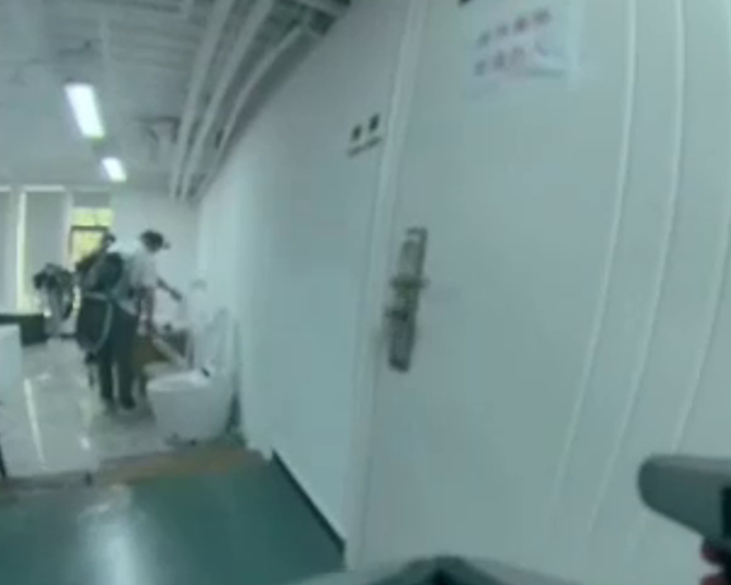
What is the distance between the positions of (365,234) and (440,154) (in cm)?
36.5

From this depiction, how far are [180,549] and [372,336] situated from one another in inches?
44.30

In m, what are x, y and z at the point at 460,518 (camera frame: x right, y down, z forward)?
(0.192, 0.477, 0.661)

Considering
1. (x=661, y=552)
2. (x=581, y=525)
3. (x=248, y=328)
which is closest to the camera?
(x=661, y=552)

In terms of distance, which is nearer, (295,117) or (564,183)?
(564,183)

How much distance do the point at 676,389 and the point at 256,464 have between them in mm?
1989

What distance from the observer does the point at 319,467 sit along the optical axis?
1.326m

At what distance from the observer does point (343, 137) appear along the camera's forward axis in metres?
1.334

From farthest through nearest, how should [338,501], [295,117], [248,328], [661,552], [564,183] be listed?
[248,328], [295,117], [338,501], [564,183], [661,552]

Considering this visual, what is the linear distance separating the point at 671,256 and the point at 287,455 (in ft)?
5.619

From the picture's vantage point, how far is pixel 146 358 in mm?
3470

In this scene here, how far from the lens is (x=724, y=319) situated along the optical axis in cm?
32.4

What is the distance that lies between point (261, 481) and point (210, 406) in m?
1.228

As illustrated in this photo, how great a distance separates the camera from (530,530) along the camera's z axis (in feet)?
1.677

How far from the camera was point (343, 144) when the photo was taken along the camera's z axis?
4.335 ft

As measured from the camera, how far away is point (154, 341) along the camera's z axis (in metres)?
3.516

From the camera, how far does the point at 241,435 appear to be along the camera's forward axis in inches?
103.17

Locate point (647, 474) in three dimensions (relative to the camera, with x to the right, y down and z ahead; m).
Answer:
(0.124, 0.076, 0.118)

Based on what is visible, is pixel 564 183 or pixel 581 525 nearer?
pixel 581 525

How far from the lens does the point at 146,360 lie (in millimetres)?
3470

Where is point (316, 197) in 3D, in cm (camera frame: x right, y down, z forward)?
(-19.3, -37.6, 149.5)

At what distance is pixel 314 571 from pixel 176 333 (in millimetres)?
3206
